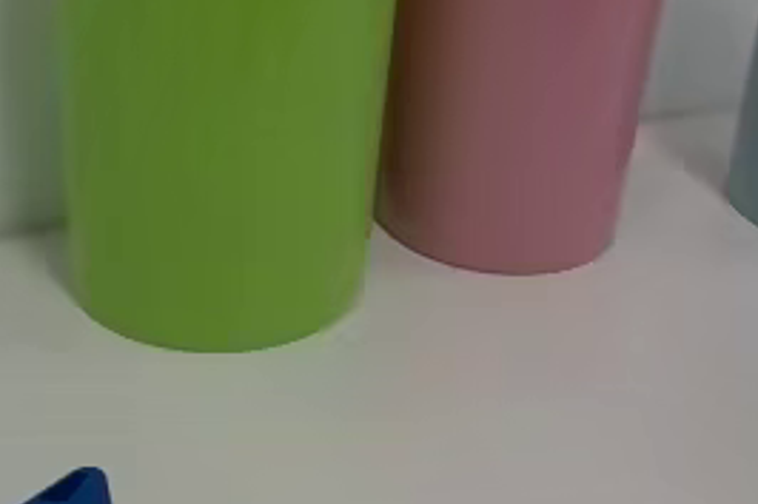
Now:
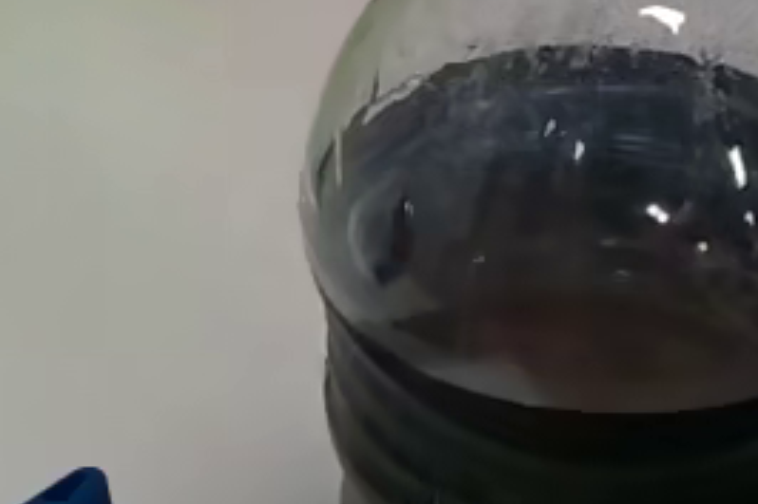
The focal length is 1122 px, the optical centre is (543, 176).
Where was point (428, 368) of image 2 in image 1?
out of view
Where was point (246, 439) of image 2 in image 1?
out of view
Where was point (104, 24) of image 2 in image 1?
[342, 437]
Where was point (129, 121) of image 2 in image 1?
out of view
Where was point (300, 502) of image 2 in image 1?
out of view
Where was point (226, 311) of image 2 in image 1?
out of view
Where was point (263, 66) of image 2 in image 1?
out of view
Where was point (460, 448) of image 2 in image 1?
out of view
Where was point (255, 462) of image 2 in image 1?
out of view
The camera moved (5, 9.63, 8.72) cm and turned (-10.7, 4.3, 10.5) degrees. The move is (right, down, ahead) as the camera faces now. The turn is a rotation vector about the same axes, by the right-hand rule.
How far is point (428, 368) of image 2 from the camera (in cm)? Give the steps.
Same point in image 1: out of view, so can't triangulate
Estimated depth ~ 10.9 cm
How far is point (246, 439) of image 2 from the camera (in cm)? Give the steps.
Same point in image 1: out of view, so can't triangulate
Estimated depth ~ 24.7 cm
